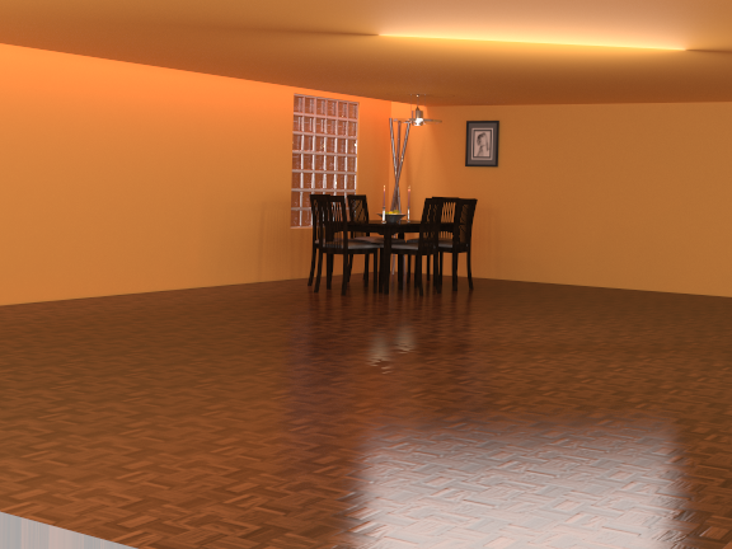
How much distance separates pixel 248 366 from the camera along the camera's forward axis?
18.0 feet

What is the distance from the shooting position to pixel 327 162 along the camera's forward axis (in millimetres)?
10837

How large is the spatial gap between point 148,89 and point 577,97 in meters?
3.69

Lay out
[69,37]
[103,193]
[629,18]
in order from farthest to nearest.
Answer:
[103,193] → [69,37] → [629,18]

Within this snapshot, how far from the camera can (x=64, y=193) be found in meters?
8.15

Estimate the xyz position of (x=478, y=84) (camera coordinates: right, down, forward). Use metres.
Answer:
(0.89, -1.51, 8.85)

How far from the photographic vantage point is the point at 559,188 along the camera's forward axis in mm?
10693

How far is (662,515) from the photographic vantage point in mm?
3142

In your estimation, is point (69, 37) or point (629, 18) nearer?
point (629, 18)

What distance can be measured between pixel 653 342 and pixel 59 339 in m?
3.43

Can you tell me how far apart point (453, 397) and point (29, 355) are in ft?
7.24

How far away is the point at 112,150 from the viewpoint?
335 inches

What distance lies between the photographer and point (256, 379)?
514 cm

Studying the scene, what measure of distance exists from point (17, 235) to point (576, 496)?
18.1 ft

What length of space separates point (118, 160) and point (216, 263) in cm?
142

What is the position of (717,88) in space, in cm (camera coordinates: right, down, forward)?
(270, -143, 854)

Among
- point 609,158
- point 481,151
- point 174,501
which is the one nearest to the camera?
point 174,501

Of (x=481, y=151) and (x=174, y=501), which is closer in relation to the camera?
(x=174, y=501)

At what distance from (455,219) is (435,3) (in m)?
4.79

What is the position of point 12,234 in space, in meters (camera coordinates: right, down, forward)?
(-2.43, -0.28, 7.80)

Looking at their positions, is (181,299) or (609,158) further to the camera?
(609,158)

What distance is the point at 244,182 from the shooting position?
981 centimetres

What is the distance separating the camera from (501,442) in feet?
13.1
